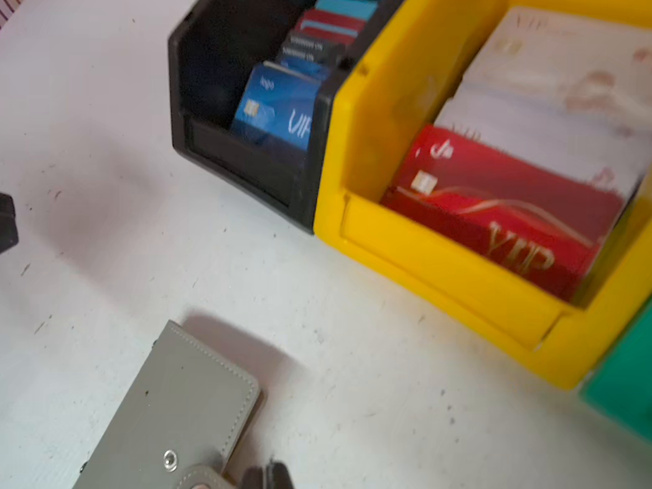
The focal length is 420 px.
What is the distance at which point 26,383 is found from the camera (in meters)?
0.257

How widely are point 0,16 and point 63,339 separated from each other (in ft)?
1.716

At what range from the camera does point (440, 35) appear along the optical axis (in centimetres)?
20.3

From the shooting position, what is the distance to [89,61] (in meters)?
0.391

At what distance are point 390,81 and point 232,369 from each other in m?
0.145

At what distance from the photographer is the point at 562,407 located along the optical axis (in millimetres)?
187

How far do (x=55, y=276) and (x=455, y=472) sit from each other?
0.286 meters

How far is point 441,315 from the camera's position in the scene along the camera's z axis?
21.2 cm

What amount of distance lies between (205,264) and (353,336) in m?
0.104

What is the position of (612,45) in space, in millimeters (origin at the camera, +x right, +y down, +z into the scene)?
(135, -90, 225)

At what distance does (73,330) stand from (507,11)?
32.3cm

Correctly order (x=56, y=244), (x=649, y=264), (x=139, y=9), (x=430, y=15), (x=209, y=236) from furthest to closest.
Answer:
(x=139, y=9), (x=56, y=244), (x=209, y=236), (x=430, y=15), (x=649, y=264)

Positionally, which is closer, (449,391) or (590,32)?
(449,391)

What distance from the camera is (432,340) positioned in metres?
0.209

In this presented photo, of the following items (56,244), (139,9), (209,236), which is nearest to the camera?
(209,236)

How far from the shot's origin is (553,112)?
219 mm

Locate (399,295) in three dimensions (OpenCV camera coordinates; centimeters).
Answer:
(3.5, 2.5, 22.1)

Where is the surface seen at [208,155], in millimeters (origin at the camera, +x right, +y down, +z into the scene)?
(-74, -51, 250)

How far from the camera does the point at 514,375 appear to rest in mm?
195

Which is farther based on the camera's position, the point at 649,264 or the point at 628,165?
the point at 628,165

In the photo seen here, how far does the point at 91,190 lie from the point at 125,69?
0.123 m

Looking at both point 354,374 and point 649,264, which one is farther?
point 354,374

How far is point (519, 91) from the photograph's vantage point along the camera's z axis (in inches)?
8.93
